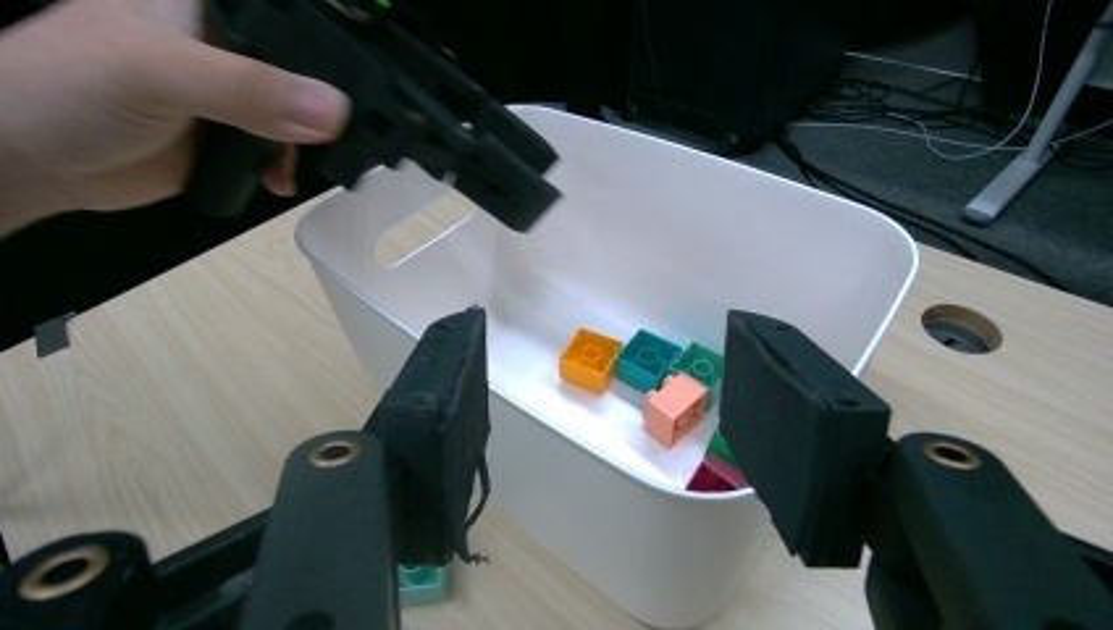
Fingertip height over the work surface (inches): 8.7
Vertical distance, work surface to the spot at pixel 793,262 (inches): 4.2
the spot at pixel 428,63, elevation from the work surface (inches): 8.7
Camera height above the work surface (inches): 11.9
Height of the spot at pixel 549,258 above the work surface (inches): 1.4
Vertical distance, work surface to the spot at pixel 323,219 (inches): 5.6
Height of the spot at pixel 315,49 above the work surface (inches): 9.7
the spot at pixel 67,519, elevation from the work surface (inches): 0.0
